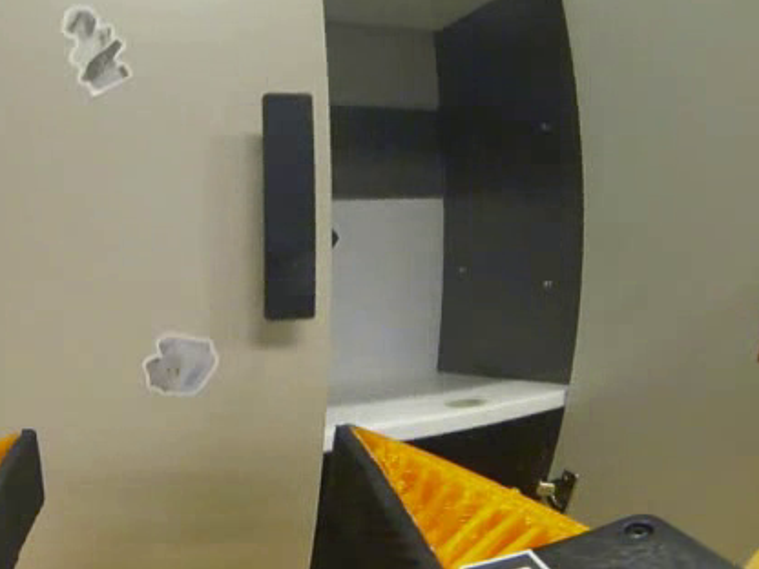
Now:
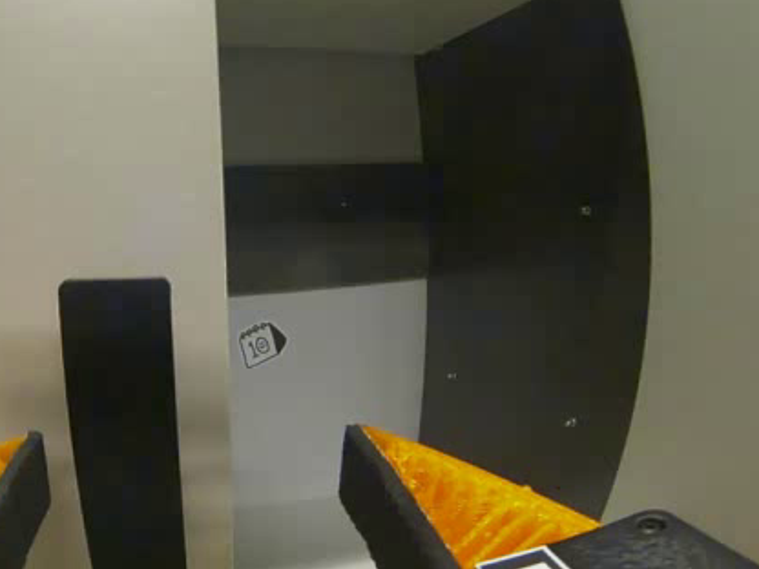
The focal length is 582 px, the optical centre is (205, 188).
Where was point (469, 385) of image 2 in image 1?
[473, 278]
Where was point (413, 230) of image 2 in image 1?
[434, 161]
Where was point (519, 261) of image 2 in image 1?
[507, 174]
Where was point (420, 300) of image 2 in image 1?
[439, 213]
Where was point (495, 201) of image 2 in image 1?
[490, 134]
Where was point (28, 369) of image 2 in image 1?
[229, 155]
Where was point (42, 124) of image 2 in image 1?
[241, 37]
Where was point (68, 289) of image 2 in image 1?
[268, 97]
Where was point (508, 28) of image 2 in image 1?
[498, 11]
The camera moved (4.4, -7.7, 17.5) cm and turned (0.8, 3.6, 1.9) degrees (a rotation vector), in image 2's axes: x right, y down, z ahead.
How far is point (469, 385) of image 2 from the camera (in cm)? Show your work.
In image 1: (473, 278)
Lens distortion: too large to triangulate
Estimated depth ≈ 42.5 cm
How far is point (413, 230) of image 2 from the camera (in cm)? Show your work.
In image 1: (434, 161)
Lens distortion: too large to triangulate
Estimated depth ≈ 49.1 cm
